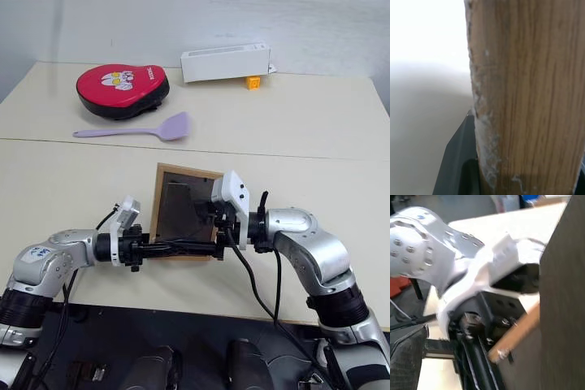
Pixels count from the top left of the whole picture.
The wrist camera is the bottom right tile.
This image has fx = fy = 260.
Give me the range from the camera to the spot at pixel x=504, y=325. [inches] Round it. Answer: 7
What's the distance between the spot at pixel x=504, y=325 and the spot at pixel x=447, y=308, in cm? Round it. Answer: 5
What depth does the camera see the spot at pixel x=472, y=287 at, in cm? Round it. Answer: 18
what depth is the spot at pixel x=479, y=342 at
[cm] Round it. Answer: 16
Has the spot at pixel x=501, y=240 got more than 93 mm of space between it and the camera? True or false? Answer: true
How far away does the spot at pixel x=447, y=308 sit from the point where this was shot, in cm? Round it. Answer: 19
